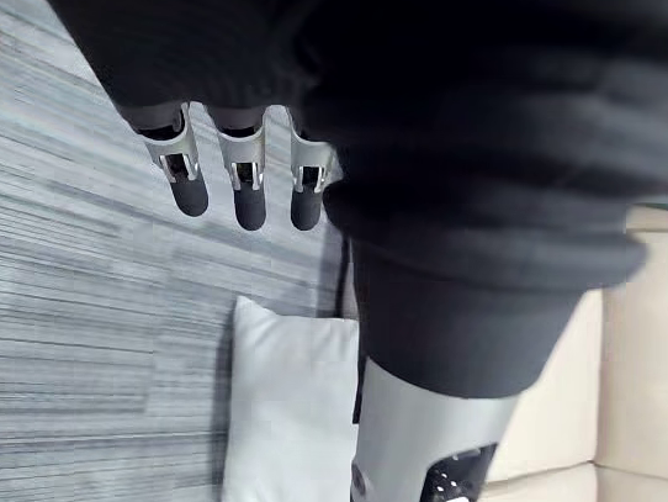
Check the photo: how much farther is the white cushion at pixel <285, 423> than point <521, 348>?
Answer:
50.6 cm.
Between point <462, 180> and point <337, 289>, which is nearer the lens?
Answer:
Point <462, 180>.
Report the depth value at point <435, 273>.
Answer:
5.9 cm.
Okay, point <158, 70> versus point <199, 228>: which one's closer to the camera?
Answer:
Point <158, 70>.
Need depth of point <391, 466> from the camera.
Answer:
7.6 cm.
